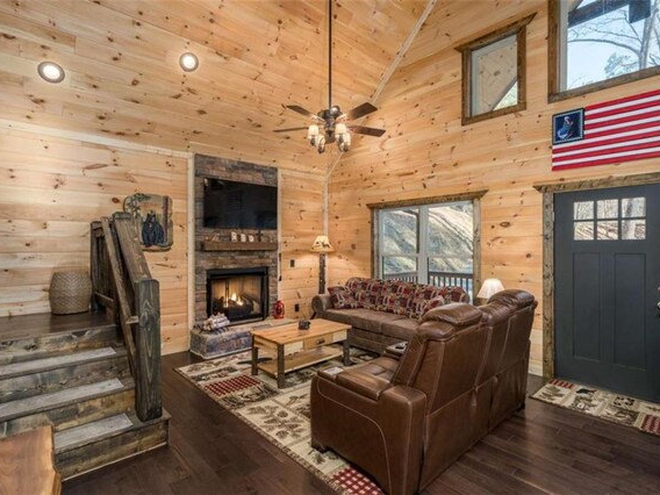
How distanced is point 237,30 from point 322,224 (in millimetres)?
3707

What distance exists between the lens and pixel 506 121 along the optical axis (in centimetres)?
463

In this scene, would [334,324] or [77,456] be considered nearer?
[77,456]

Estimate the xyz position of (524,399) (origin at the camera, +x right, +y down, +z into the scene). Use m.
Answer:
(1.81, 1.41, 3.48)

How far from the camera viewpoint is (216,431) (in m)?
2.99

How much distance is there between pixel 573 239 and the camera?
13.5ft

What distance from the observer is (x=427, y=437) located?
220 centimetres

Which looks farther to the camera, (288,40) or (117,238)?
(288,40)

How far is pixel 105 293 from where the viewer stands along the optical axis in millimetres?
3687

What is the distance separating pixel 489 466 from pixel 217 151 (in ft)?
16.3

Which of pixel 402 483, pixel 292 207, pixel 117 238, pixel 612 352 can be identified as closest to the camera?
pixel 402 483

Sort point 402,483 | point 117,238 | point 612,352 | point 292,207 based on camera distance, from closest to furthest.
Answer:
1. point 402,483
2. point 117,238
3. point 612,352
4. point 292,207

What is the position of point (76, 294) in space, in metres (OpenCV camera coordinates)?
(-2.62, 0.49, 3.73)

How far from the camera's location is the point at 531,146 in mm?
4420

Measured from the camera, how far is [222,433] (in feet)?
9.69

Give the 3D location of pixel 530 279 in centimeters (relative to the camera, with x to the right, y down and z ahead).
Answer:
(238, 38, 445)

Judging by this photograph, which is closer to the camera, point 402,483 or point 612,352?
point 402,483

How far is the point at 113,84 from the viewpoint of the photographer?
13.0 ft

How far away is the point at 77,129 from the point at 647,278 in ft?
20.6

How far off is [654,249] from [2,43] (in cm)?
637

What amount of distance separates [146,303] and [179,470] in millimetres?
1165

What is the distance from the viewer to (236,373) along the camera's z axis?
4234 millimetres

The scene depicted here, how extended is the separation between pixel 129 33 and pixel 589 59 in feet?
15.9
